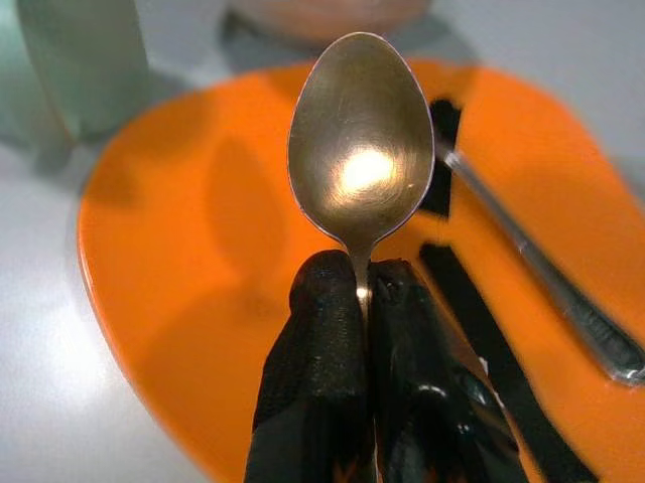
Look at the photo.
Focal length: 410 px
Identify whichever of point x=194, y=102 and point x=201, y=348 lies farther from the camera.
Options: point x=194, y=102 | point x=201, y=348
point x=194, y=102
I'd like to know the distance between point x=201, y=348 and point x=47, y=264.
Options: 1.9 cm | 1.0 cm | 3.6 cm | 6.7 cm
6.7 cm
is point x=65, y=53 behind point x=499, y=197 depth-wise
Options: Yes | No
No
